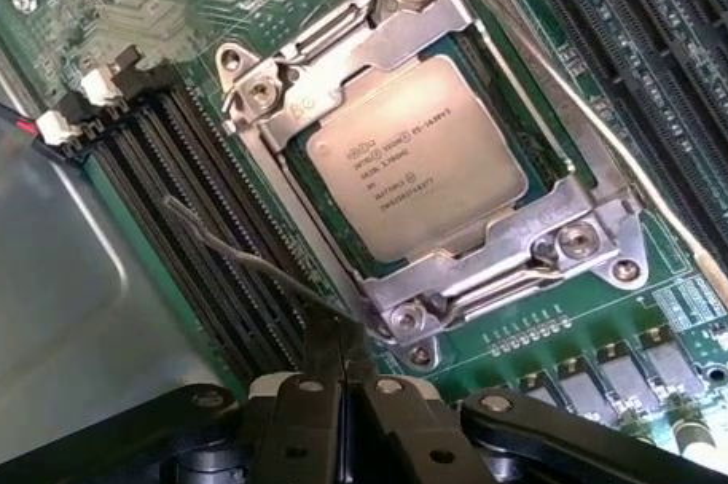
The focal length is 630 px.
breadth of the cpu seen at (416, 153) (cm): 4.3
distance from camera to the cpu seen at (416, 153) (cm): 15.0
